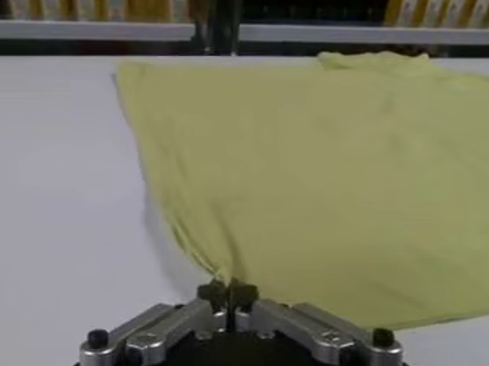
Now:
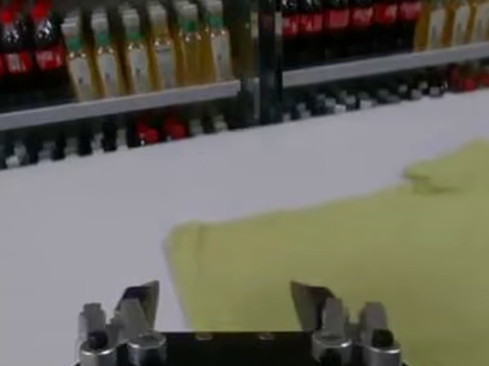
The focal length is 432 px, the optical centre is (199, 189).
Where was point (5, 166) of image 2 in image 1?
out of view
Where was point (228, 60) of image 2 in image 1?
[185, 0]
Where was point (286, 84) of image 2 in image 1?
[244, 37]
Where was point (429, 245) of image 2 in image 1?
[333, 197]
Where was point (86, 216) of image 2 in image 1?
out of view
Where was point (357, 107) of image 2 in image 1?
hidden
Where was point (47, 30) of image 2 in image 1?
out of view
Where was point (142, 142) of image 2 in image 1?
hidden
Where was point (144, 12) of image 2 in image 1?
out of view
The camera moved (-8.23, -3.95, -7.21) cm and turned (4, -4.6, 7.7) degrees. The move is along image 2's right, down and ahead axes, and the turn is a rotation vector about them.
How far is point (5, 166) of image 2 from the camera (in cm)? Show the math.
Match in image 1: out of view, so can't triangulate
Estimated depth ≈ 118.1 cm
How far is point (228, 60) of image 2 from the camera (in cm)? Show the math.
Match in image 1: (185, 0)
Lens distortion: small
Without the rotation = (185, 0) rotated by (-4, 4.6, -7.7) degrees = (197, 36)
Parallax in x = 197 − 228 = -31 px
Pixels from centre = 197 − 199 = -2 px
Depth = (focal length × move right − pixels from centre × move ahead) / parallax = (432 × (-8.23) − (-2) × (-7.21)) / (-31) = (-3555.36 − 14.42) / (-31) = -3569.78 / (-31) = 115.2 cm
